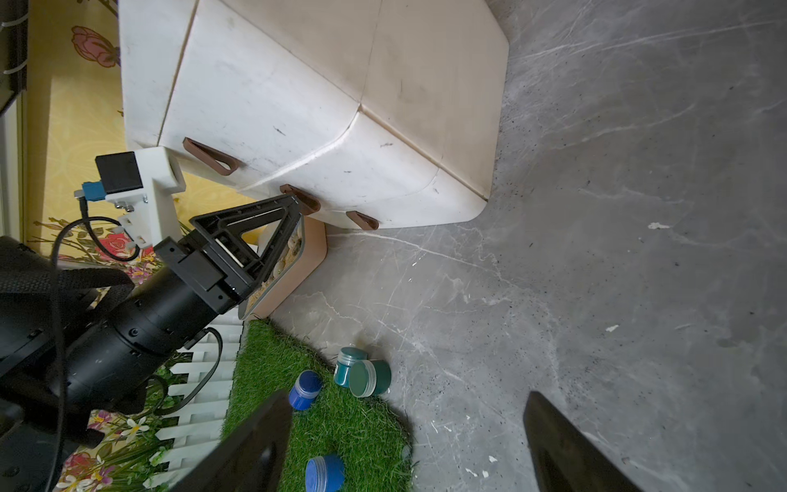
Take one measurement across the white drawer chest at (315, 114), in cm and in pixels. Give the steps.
Actual size ≈ 31.6 cm
Edge pixels: (124, 114), (500, 114)
Size in the image = 500 - 124 = 376 px
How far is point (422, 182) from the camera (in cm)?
22.2
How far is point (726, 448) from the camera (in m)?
0.14
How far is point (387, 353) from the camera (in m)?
0.31
